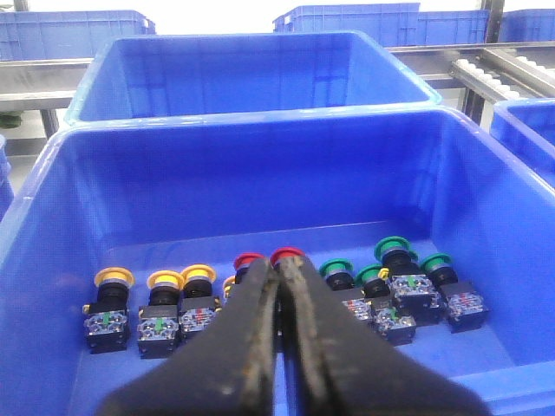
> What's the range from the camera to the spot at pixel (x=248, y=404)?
5.4 cm
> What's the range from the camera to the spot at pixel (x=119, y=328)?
38.7 cm
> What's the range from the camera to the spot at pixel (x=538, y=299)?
35.7 cm
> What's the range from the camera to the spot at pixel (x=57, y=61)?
94.6 cm
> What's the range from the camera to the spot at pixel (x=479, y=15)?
156.2 cm
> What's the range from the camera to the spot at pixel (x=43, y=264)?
33.4 cm
